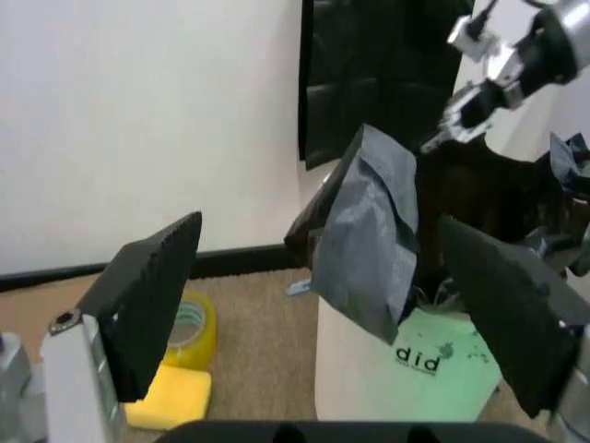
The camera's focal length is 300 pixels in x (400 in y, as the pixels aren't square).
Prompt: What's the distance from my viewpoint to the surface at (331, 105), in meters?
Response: 0.543 m, roughly.

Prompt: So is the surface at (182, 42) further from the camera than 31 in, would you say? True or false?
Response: False

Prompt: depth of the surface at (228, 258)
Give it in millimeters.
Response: It's about 650 mm away.

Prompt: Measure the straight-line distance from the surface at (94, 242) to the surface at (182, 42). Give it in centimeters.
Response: roughly 33.0 cm

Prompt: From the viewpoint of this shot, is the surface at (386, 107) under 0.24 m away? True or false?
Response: False

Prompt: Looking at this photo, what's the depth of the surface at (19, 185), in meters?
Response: About 0.493 m.

